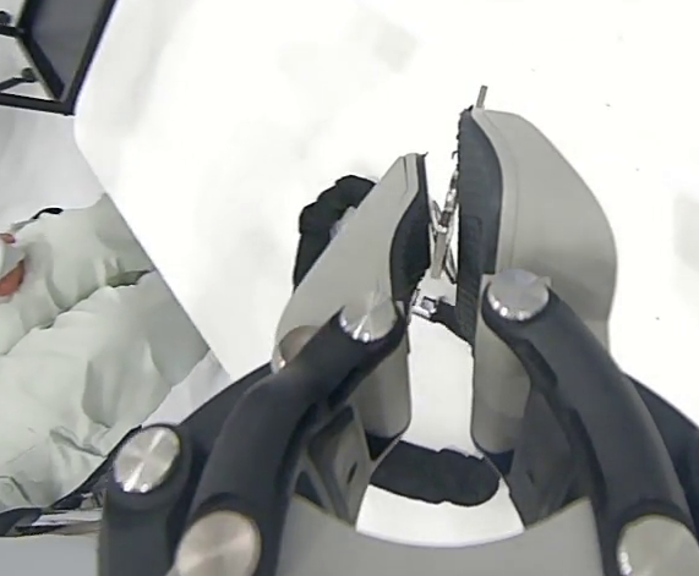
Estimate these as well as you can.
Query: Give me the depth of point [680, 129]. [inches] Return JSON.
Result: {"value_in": 9.9}
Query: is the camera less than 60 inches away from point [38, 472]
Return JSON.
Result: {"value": true}
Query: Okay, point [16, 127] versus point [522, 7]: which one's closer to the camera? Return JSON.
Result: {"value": "point [522, 7]"}
